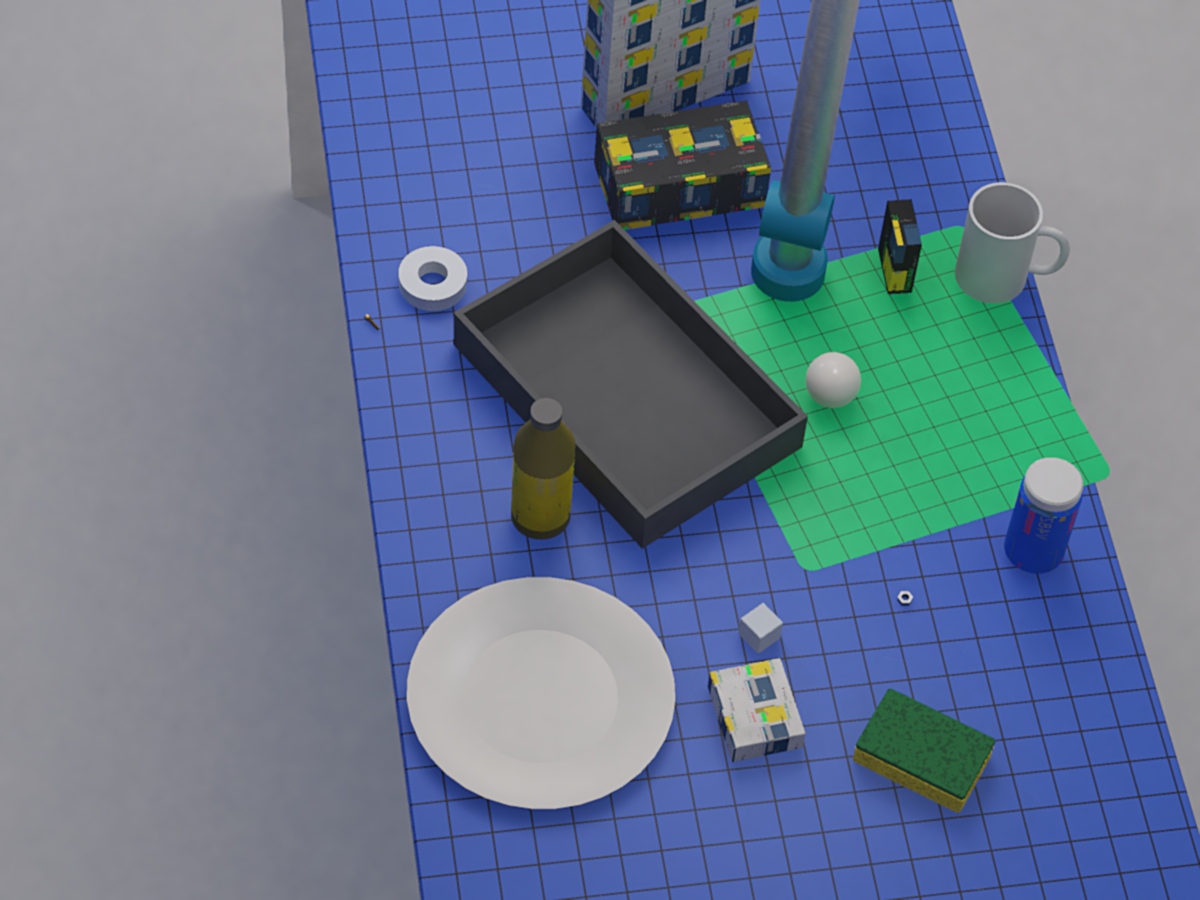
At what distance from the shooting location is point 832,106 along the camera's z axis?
117.27 inches

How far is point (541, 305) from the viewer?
314.8 centimetres

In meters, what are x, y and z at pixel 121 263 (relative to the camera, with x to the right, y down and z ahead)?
(-0.661, -0.258, 4.145)

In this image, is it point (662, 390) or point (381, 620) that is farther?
point (381, 620)

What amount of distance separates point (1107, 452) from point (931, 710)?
49.83 inches

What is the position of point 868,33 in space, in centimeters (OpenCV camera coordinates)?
(30.4, -47.2, 340.1)

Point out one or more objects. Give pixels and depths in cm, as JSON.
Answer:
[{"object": "block", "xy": [760, 628], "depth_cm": 290.0}, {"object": "plate", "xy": [540, 692], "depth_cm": 287.6}]

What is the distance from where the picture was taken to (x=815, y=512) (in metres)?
3.016

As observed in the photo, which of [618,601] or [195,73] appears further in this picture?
[195,73]

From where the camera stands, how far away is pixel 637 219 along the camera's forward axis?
10.523 feet

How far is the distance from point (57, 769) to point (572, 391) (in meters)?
0.985

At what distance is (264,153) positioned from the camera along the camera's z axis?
4273mm

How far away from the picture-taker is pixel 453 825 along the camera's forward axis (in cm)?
279.4

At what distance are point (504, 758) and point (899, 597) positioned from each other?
430 millimetres

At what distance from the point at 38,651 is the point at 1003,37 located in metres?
1.716

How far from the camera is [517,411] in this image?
306.6 cm

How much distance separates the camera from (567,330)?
313.1 cm

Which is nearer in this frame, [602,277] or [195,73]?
[602,277]
